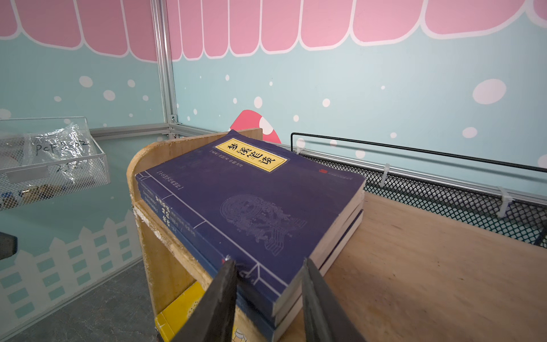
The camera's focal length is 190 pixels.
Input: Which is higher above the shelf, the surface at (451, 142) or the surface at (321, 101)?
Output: The surface at (321, 101) is higher.
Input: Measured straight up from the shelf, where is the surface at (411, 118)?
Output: Its height is 3.0 inches.
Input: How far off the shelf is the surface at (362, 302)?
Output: Its height is 0.0 inches.
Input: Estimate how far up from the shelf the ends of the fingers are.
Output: The drop is 1.1 inches.
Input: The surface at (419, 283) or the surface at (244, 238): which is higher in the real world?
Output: The surface at (244, 238) is higher.
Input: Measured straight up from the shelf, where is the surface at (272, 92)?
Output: It's 4.1 inches up.
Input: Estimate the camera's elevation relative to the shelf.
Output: The camera is at 4.2 inches.
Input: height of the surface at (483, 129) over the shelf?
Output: It's 2.7 inches up.
